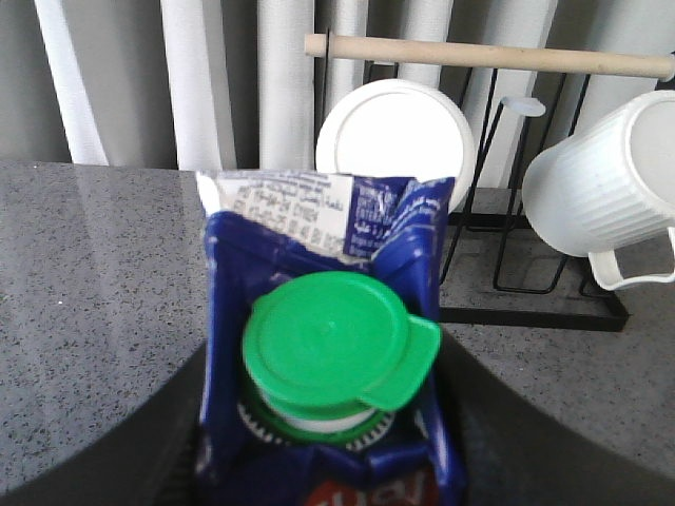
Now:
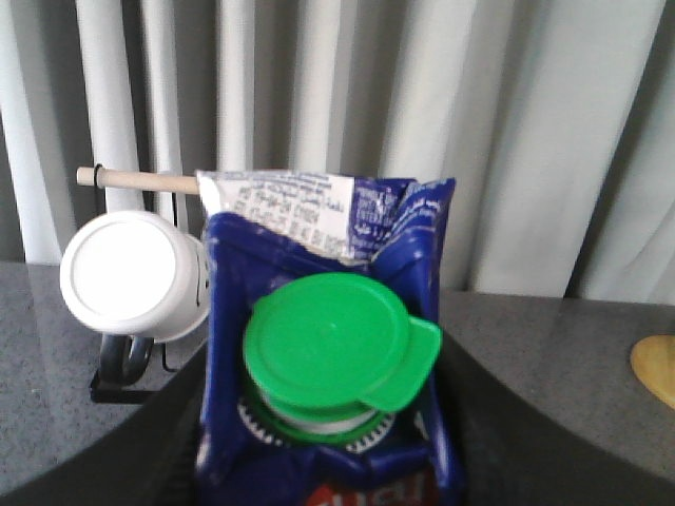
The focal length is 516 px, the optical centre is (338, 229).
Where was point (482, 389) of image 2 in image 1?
on the gripper
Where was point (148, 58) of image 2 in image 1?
out of view
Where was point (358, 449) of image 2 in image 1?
moved
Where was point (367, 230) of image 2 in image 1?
moved
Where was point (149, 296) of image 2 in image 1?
hidden
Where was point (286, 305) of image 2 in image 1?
moved
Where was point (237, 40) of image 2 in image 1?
out of view
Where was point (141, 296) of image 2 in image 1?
hidden
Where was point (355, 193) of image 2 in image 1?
moved
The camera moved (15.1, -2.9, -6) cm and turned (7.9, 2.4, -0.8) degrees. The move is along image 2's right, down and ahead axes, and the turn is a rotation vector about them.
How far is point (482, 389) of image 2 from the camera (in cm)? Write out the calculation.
Same point in image 1: it moves with the camera, so can't triangulate
Depth ≈ 8.6 cm
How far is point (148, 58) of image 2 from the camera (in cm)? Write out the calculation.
Same point in image 1: out of view, so can't triangulate
Depth ≈ 45.7 cm
